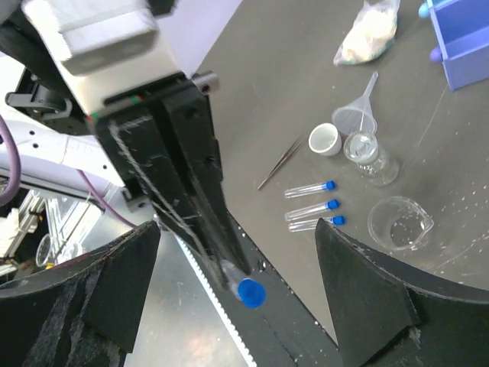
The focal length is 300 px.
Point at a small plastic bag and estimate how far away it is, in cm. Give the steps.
Pixel: (370, 34)
Endpoints: (353, 24), (391, 45)
Span in pixels = √((391 - 353)² + (45 - 24)²) = 43 px
True span ≈ 6.6 cm
Depth = focal length × true span / span in pixels = 300 × 6.6 / 43 = 46.0 cm
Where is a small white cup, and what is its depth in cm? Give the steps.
Pixel: (325, 139)
Endpoints: (309, 139), (341, 139)
Span in pixels = 341 - 309 = 32 px
True span ≈ 4.8 cm
Depth = focal length × true span / span in pixels = 300 × 4.8 / 32 = 45.0 cm
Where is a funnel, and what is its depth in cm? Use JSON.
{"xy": [354, 118], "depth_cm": 42.1}
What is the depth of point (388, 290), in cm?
7.7
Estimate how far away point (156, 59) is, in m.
0.161
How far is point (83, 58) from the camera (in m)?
0.130
